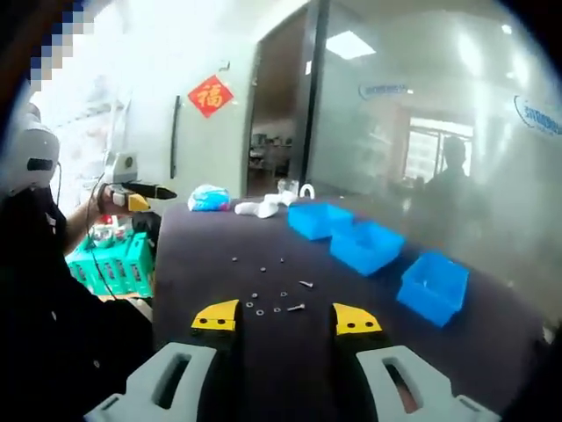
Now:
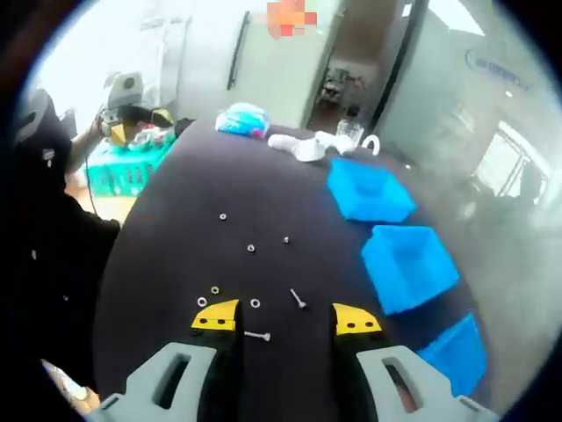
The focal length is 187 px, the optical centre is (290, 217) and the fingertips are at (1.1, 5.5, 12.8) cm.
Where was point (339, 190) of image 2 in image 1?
[300, 223]
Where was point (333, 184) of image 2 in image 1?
[294, 222]
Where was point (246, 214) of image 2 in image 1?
[246, 256]
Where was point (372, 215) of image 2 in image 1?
[328, 231]
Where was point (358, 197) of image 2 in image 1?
[315, 221]
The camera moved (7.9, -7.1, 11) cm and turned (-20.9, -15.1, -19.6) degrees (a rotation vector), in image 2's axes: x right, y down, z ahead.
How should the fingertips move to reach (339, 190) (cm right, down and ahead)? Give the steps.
Same point in image 1: (300, 223)
Lens distortion: too large to triangulate
Depth by eye ≈ 33.5 cm
Right of the camera ≈ 9.0 cm
Down from the camera ≈ -4.9 cm
Offset = (right, down, depth) - fingertips = (9.0, -4.9, 33.5) - (1.1, 5.5, 12.8) = (7.9, -10.4, 20.7) cm
Would the fingertips close on that exact spot? no
